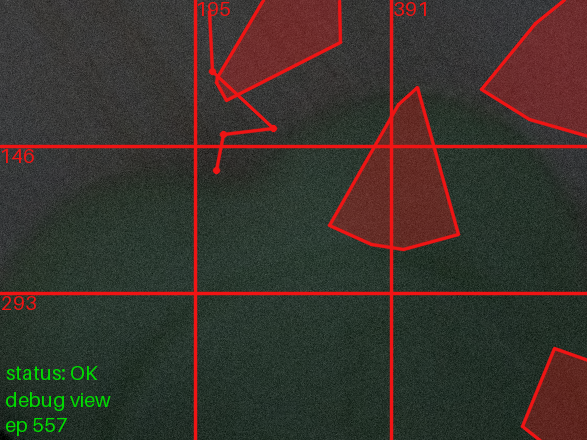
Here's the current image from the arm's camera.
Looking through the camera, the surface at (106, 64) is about 0.10 m away.
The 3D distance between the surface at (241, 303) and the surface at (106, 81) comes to 0.05 m.
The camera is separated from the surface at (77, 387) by 0.06 m.
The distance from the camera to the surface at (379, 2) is 0.10 m.
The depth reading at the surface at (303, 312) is 0.06 m.
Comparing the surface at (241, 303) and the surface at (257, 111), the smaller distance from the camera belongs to the surface at (241, 303).
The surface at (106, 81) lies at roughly 0.10 m from the camera.
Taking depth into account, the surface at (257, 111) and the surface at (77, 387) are 0.05 m apart.
